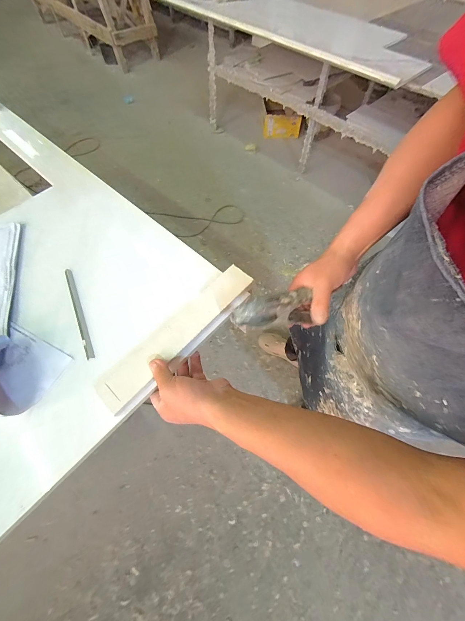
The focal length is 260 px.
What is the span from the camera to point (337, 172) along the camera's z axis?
205.4 centimetres

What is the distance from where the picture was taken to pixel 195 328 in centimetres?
40.9

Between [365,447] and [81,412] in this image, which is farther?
[81,412]

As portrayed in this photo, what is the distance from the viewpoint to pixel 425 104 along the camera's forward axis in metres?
1.579

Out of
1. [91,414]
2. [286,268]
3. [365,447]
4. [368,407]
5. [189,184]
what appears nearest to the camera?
[365,447]

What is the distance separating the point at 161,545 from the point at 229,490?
1.021 feet

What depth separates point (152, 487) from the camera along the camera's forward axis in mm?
1076

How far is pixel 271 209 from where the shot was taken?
186.4 cm

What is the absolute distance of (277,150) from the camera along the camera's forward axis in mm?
2214

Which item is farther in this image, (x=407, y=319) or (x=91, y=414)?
(x=91, y=414)

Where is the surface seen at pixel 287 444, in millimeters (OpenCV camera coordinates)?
(58, 141, 271)

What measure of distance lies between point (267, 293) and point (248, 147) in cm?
153.7

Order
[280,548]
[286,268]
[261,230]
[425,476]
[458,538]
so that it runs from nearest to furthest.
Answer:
[458,538] → [425,476] → [280,548] → [286,268] → [261,230]

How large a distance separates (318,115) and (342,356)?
1.784 m

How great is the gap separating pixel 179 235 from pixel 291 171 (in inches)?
43.04

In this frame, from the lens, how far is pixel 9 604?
0.862 metres

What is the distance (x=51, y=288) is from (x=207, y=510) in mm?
1031

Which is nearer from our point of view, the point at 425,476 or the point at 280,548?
the point at 425,476

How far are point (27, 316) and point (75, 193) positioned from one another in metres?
0.317

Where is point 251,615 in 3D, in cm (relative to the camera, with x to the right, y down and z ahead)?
(6.5, 104.9, 88.7)

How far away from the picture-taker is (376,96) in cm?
207.0

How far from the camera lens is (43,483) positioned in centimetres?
33.0

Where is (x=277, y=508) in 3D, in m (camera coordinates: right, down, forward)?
(0.184, 0.804, 1.046)
